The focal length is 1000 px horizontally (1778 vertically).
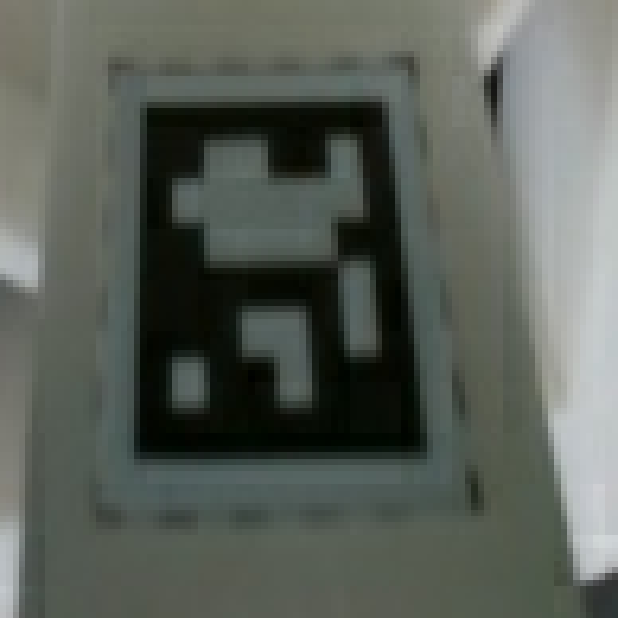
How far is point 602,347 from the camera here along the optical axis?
137 millimetres

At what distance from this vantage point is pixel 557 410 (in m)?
0.14

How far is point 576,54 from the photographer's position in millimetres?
128

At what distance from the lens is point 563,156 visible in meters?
0.13

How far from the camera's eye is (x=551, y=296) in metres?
0.14

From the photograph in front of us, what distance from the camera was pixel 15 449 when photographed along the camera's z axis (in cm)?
13.5
